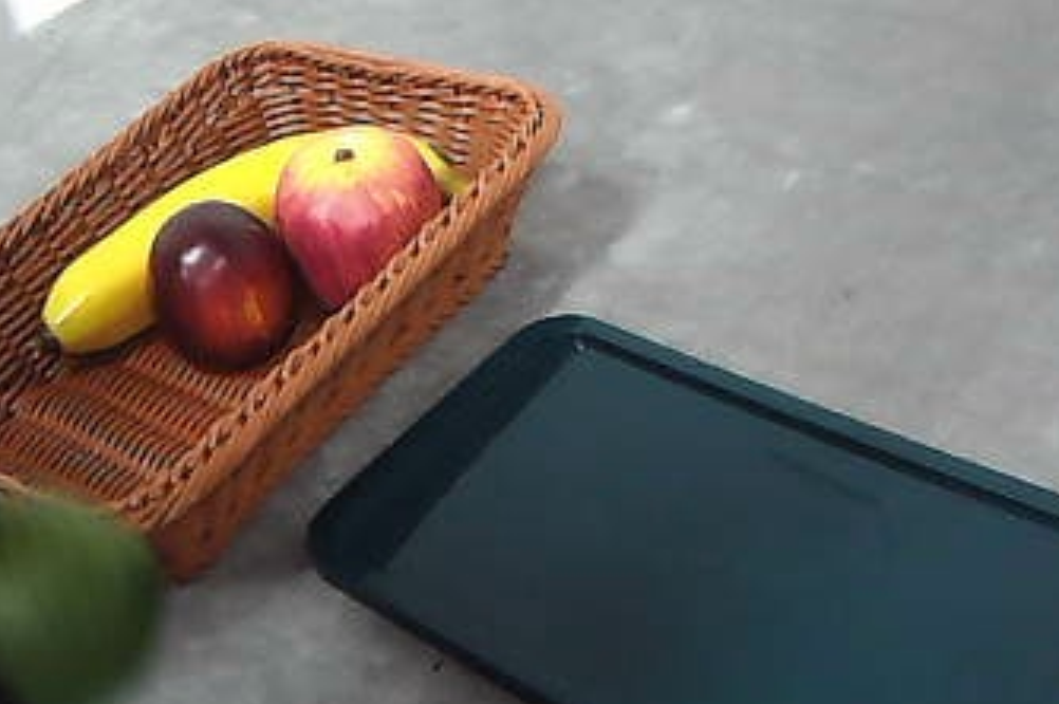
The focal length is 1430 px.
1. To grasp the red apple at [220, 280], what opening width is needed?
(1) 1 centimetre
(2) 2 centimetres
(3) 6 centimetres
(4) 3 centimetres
(3)
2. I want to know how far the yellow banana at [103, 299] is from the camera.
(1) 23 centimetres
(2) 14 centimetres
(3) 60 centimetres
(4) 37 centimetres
(3)
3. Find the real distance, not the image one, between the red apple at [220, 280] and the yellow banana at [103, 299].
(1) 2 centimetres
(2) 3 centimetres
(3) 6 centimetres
(3)
